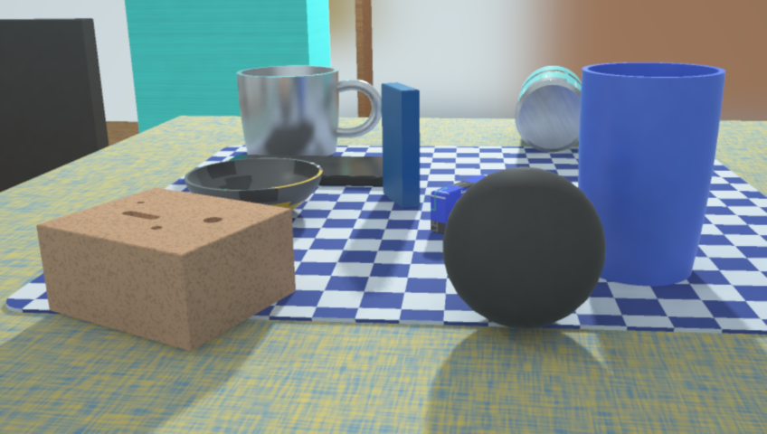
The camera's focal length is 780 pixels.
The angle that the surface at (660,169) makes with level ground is 88°.
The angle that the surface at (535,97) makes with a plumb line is 0°.
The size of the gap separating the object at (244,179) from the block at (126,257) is 5.8 cm.
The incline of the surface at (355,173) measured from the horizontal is 2°.
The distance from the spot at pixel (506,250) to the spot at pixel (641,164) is 10.4 cm.
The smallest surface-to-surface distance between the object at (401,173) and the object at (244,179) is 5.0 cm.
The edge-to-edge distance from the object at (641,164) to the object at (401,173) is 13.2 cm.
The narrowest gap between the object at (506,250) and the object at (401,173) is 15.8 cm.
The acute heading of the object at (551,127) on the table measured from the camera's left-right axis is 78°.
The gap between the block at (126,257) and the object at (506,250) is 8.1 cm.
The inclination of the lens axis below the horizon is 17°.
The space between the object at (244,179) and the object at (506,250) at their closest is 15.7 cm.
